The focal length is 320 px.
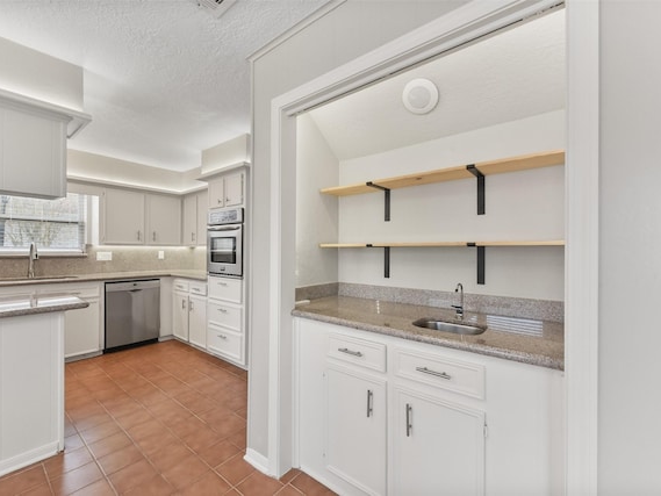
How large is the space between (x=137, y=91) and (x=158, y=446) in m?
2.63

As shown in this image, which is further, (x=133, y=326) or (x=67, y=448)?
(x=133, y=326)

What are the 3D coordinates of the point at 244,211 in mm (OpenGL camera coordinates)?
(-926, 388, -3415)

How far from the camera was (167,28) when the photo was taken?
72.0 inches

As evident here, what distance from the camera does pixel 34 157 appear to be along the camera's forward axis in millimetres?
2206

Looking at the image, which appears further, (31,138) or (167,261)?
(167,261)

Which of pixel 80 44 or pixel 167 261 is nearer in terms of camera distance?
pixel 80 44

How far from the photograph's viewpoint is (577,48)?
94cm

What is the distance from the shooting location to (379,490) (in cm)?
155

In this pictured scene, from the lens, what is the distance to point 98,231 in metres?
4.07

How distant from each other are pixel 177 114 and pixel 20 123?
3.80ft

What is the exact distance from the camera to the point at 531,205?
1864 mm

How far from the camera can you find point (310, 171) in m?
2.46

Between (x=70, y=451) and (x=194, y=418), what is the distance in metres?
0.74

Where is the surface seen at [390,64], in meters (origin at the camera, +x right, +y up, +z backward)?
(0.26, 0.80, -1.39)

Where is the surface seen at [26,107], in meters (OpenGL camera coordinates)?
(-2.02, 0.93, -2.10)

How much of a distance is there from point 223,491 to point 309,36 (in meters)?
2.48

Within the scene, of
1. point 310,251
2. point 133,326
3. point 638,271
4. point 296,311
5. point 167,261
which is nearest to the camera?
point 638,271

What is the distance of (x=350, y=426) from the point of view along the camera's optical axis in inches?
65.2

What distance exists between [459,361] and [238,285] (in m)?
2.62

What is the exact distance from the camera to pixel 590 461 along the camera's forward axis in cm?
94

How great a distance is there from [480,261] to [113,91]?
3051 millimetres

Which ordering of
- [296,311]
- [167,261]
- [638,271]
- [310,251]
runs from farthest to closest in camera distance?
[167,261], [310,251], [296,311], [638,271]
